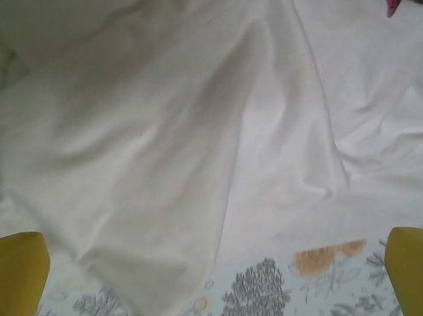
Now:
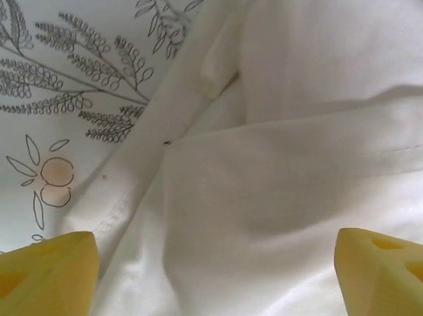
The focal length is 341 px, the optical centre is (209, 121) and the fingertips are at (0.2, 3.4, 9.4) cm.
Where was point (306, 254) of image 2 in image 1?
[105, 145]
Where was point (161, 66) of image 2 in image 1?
out of view
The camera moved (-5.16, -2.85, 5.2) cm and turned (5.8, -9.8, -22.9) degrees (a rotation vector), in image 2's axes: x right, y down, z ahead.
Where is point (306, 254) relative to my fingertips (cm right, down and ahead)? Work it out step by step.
In image 1: (105, 145)
Lens distortion: small
Without the rotation = (105, 145) rotated by (-5.8, 9.8, 22.9) degrees = (157, 148)
Parallax in x = 157 − 306 = -149 px
Pixels from centre = 157 − 209 = -52 px
Depth = (focal length × move right − pixels from centre × move ahead) ÷ parallax = (341 × (-5.16) − (-52) × 5.2) ÷ (-149) = (-1759.56 − (-270.4)) ÷ (-149) = -1489.16 ÷ (-149) = 10.0 cm
Right of the camera = (x − centre x) × depth ÷ focal length = (306 − 209) × 10.0 ÷ 341 = 2.8 cm
Down from the camera = (y − centre y) × depth ÷ focal length = (254 − 121) × 10.0 ÷ 341 = 3.9 cm
Offset = (right, down, depth) − fingertips = (2.8, 3.9, 10.0) − (0.2, 3.4, 9.4) = (2.6, 0.5, 0.6) cm
Is that point where the fingertips would close? maybe
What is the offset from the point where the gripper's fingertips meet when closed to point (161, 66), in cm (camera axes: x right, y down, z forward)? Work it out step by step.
In image 1: out of view, so can't triangulate
Estimated depth ≈ 11.7 cm
Right of the camera = (x − centre x) × depth ÷ focal length = (161 − 209) × 11.7 ÷ 341 = -1.6 cm
Down from the camera = (y − centre y) × depth ÷ focal length = (66 − 121) × 11.7 ÷ 341 = -1.9 cm
Offset = (right, down, depth) − fingertips = (-1.6, -1.9, 11.7) − (0.2, 3.4, 9.4) = (-1.8, -5.3, 2.3) cm
Is that point where the fingertips would close? no
